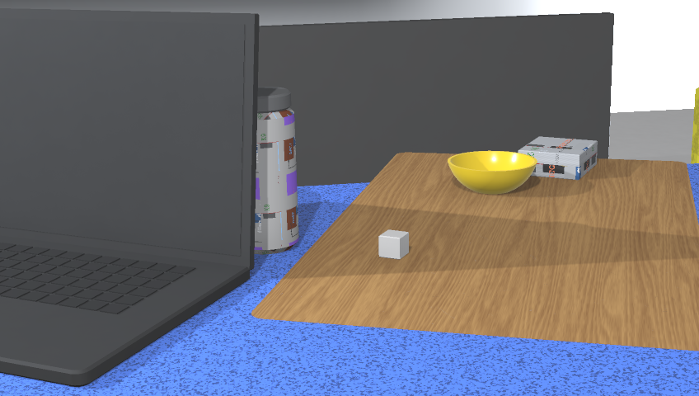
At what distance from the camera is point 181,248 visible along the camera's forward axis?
0.932 metres

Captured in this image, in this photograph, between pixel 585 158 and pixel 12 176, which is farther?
pixel 585 158

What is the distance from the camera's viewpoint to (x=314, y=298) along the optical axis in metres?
0.865

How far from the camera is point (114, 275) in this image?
0.890 meters

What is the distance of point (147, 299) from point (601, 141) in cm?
93.2

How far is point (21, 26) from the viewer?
97.4cm

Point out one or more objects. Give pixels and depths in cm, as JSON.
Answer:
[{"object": "box", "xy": [561, 157], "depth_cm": 120.7}, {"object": "bowl", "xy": [492, 162], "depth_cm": 121.1}]

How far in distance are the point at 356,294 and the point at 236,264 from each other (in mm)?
111

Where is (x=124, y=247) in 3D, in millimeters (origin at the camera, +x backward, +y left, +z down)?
(-957, 200, 44)

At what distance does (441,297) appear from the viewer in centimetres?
86.0

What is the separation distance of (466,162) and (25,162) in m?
0.478

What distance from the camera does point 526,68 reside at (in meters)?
1.545

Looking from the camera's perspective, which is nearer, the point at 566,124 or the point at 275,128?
the point at 275,128

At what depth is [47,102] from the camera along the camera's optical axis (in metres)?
0.972

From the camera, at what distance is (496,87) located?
1.546 metres

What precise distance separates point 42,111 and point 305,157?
598 millimetres

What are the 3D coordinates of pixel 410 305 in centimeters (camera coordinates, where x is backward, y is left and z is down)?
(-84.4, -4.8, 8.4)

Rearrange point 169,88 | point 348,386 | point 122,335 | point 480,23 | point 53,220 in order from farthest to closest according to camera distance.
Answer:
point 480,23 → point 53,220 → point 169,88 → point 122,335 → point 348,386
